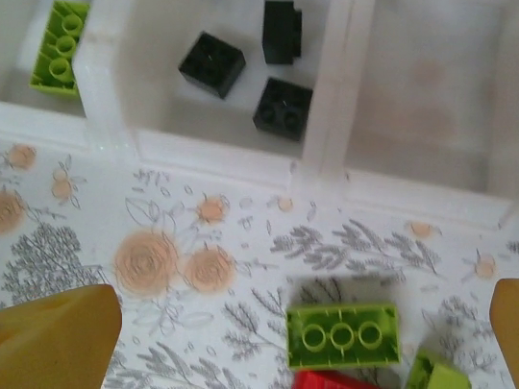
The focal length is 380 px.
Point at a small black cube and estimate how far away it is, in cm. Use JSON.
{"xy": [212, 66], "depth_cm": 24.3}
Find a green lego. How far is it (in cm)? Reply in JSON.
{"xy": [330, 336], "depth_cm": 21.4}
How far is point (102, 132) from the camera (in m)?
0.21
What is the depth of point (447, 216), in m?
0.21
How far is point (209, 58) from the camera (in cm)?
24.4
